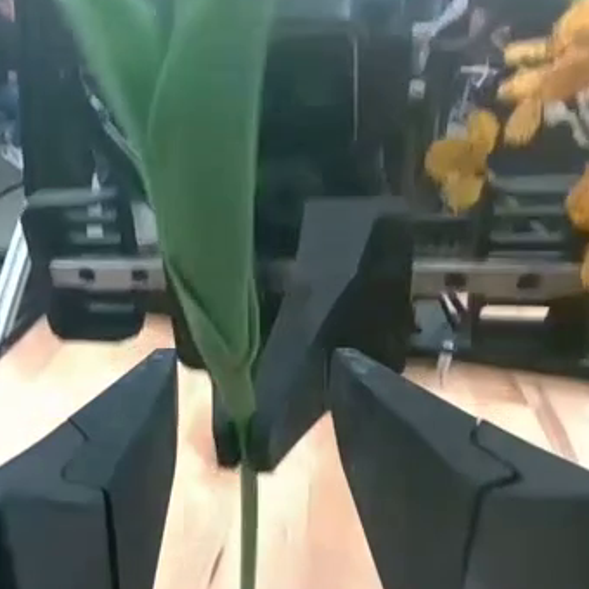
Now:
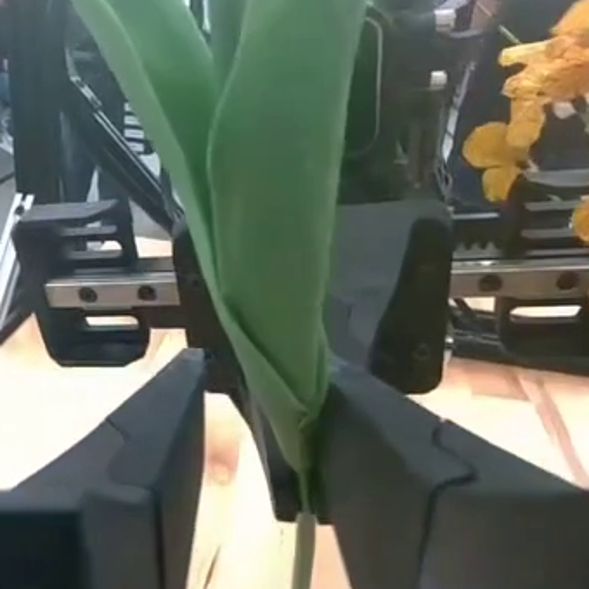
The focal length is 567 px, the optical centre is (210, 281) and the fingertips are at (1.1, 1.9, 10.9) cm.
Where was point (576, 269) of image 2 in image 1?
[536, 270]
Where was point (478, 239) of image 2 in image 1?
[447, 237]
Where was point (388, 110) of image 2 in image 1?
[369, 117]
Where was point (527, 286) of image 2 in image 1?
[490, 284]
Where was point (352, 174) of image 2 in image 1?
[331, 174]
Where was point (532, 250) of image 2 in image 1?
[494, 250]
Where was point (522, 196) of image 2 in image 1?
[490, 199]
